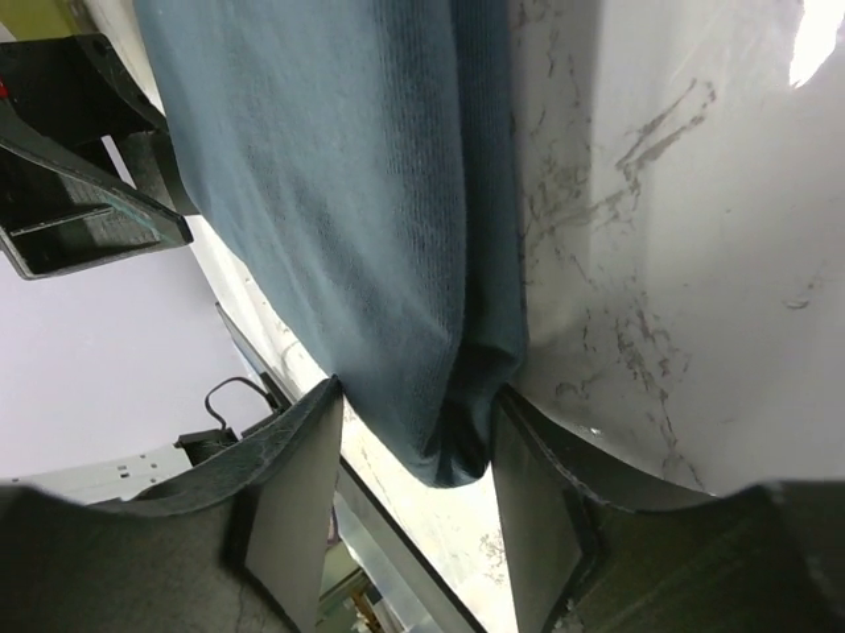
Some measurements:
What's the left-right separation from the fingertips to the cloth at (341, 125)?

left by 1.4 cm

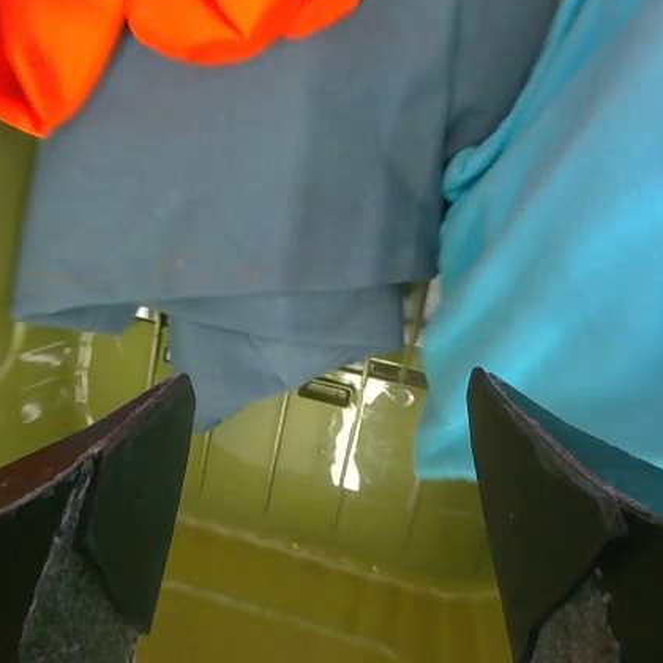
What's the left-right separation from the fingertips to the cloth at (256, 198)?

left by 2.5 cm

